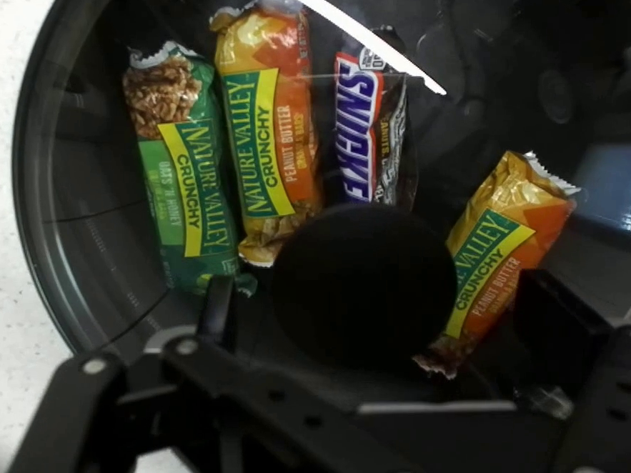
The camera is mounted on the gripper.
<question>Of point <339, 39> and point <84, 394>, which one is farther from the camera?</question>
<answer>point <339, 39></answer>
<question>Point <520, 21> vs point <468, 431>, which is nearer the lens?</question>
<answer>point <468, 431></answer>
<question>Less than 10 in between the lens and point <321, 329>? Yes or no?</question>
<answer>Yes</answer>
